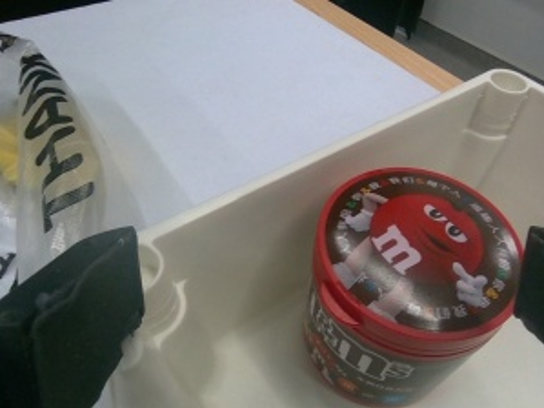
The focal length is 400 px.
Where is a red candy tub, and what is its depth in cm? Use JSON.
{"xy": [413, 281], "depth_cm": 11.0}
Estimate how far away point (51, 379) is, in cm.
5.5
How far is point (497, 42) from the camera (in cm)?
135.2
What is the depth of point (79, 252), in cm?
6.9
